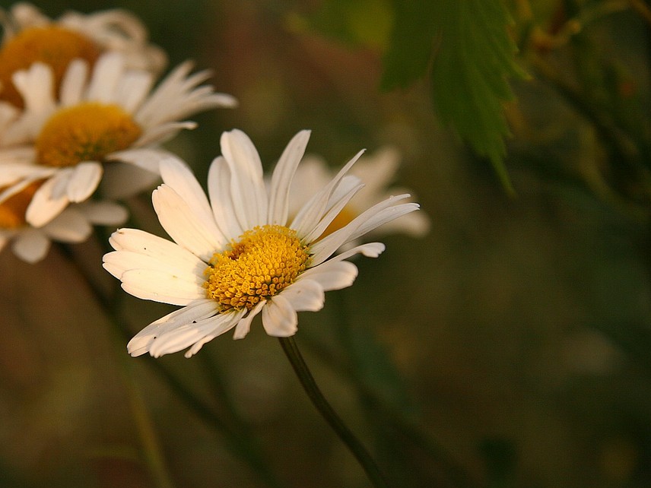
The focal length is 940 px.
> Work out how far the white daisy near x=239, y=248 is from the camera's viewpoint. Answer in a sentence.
The photo places the white daisy near x=239, y=248 at a depth of 140 millimetres.
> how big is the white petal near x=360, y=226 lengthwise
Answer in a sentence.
The object referred to as the white petal near x=360, y=226 is roughly 15 millimetres long.
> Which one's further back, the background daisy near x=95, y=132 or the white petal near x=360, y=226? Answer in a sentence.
For the background daisy near x=95, y=132 versus the white petal near x=360, y=226, the deeper object is the background daisy.
